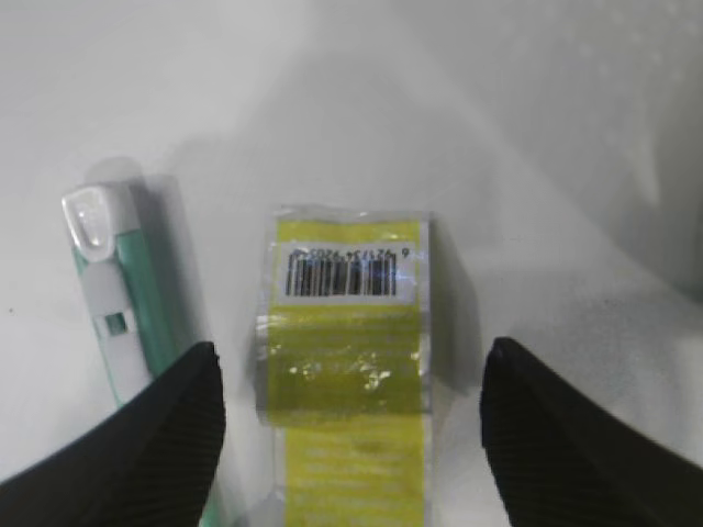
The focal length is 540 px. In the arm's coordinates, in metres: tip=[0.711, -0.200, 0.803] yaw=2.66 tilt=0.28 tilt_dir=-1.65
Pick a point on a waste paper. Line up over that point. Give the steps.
Waste paper: at (347, 373)
Going straight down, the gripper lands at: (348, 356)
Gap right in the image ≈ 0.000 m
Gap up in the image ≈ -0.002 m
Image right, in the arm's axes = (cos(yaw), sin(yaw)) = (cos(2.66), sin(2.66)) = (-0.886, 0.463)
Image up, in the arm's axes = (-sin(yaw), cos(yaw)) = (-0.463, -0.886)
Move = gap right × image right + gap up × image up = 0.000 × (-0.886, 0.463) + (-0.002) × (-0.463, -0.886) = (0.001, 0.002) m
Goal = tip + move = (0.711, -0.200) + (0.001, 0.002) = (0.712, -0.198) m
Distance to move = √(0.001² + 0.002²) = 0.002 m
Lined up before the move (within 0.02 m)? 0.002 < 0.02, so yes
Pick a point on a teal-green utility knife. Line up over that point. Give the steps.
Teal-green utility knife: at (131, 318)
Going straight down, the gripper lands at: (348, 356)
Gap right in the image ≈ -0.048 m
Gap up in the image ≈ 0.009 m
Image right, in the arm's axes = (cos(yaw), sin(yaw)) = (cos(2.66), sin(2.66)) = (-0.886, 0.463)
Image up, in the arm's axes = (-sin(yaw), cos(yaw)) = (-0.463, -0.886)
Move = gap right × image right + gap up × image up = -0.048 × (-0.886, 0.463) + 0.009 × (-0.463, -0.886) = (0.038, -0.030) m
Goal = tip + move = (0.711, -0.200) + (0.038, -0.030) = (0.749, -0.230) m
Distance to move = √(0.038² + (-0.030)²) = 0.048 m
Lined up before the move (within 0.02 m)? 0.048 ≥ 0.02, so no
